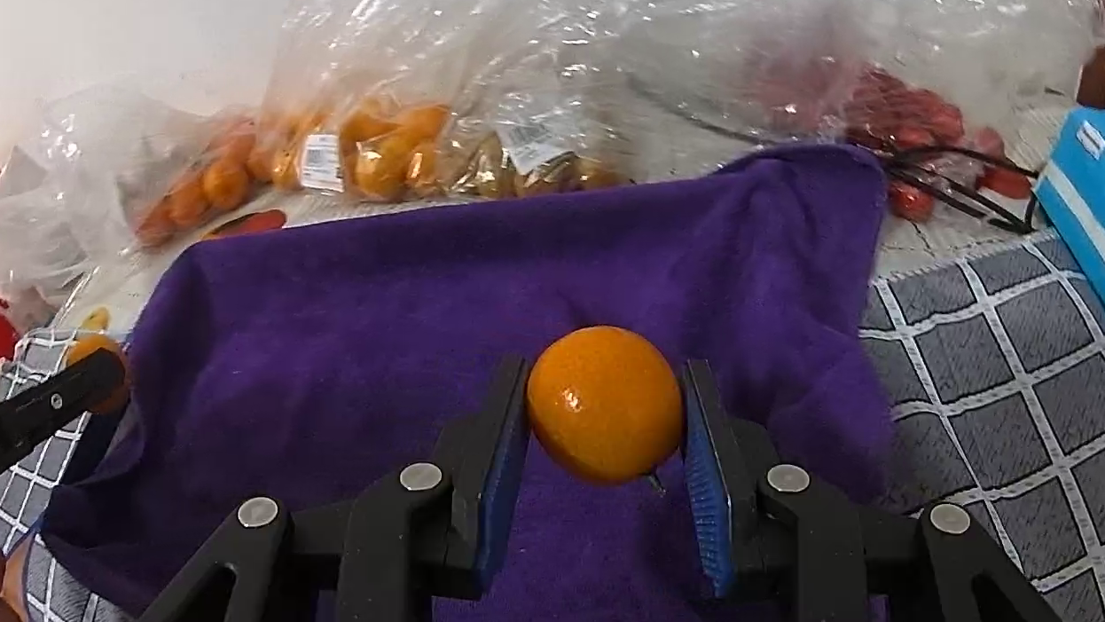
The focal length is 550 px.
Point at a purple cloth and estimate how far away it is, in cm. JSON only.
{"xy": [295, 362], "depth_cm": 22.8}
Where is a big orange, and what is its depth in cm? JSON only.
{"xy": [601, 394], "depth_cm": 9.9}
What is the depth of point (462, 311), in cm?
24.1
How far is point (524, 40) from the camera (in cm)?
28.1
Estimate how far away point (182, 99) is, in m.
0.412
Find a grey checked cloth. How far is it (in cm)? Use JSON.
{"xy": [1025, 410], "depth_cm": 15.1}
